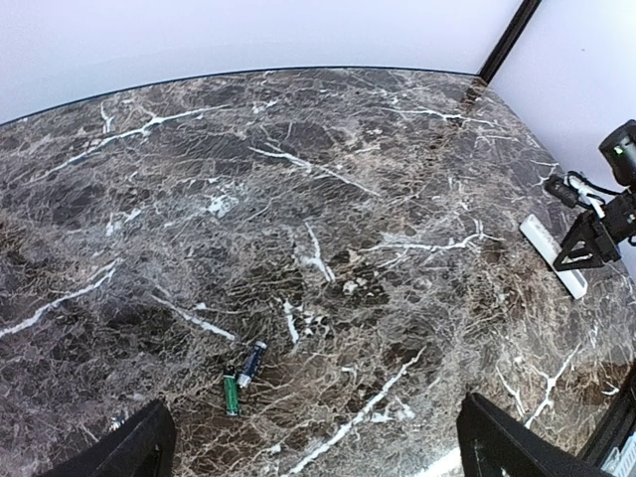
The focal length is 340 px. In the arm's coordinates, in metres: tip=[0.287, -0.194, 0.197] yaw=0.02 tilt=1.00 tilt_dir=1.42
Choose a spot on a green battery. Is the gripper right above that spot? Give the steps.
Green battery: pixel (233, 404)
Going straight down, the gripper lands at: (260, 426)
Error right in the image ≈ -0.023 m
Error up in the image ≈ 0.016 m
Image right, in the arm's axes = (cos(yaw), sin(yaw)) = (cos(0.02), sin(0.02)) = (1.000, 0.020)
Image up, in the arm's axes = (-sin(yaw), cos(yaw)) = (-0.020, 1.000)
Move = error right × image right + error up × image up = -0.023 × (1.000, 0.020) + 0.016 × (-0.020, 1.000) = (-0.023, 0.016) m
New position = tip + move = (0.287, -0.194) + (-0.023, 0.016) = (0.264, -0.178) m
Length of the move = √((-0.023)² + 0.016²) = 0.028 m
Lined up (within 0.02 m)? 0.028 ≥ 0.02, so no
